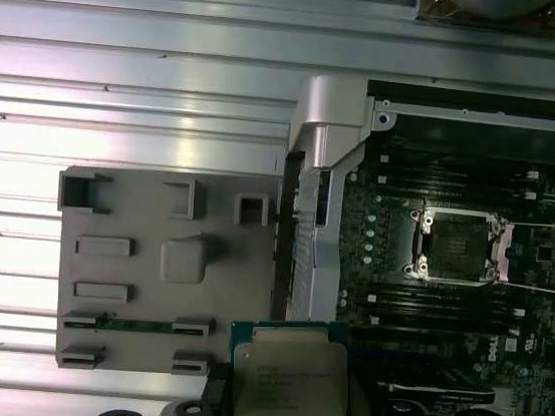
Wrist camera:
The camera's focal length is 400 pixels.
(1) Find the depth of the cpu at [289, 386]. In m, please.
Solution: 0.15 m
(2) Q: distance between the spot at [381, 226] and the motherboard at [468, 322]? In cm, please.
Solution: 13 cm
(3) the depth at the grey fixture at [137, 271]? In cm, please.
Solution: 40 cm
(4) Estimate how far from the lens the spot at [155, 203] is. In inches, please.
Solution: 16 in
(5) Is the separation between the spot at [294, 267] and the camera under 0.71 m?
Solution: yep
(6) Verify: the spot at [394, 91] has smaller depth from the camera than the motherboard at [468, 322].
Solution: yep
